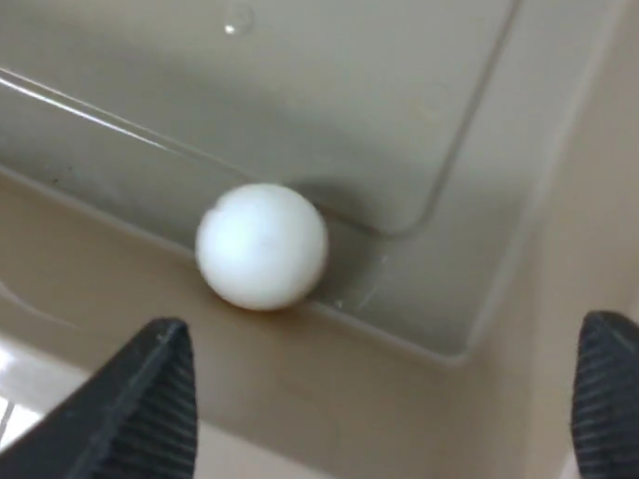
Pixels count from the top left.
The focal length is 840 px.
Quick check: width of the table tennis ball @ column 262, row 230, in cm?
4.0 cm
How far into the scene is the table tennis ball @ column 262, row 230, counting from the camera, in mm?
252 mm
